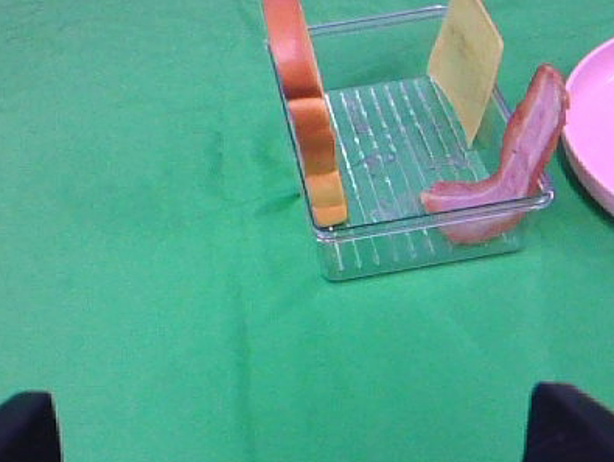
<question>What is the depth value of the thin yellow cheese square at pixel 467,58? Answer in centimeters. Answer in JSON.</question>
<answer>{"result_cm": 50.6}</answer>
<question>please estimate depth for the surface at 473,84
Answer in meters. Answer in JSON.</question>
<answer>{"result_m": 0.503}</answer>
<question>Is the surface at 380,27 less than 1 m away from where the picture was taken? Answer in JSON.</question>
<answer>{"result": true}</answer>
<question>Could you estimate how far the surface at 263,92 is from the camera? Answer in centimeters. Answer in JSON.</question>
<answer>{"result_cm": 56.7}</answer>
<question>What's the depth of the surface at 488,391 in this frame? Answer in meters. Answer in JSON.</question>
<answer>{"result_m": 0.399}</answer>
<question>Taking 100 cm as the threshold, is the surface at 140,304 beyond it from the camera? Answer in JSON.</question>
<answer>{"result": false}</answer>
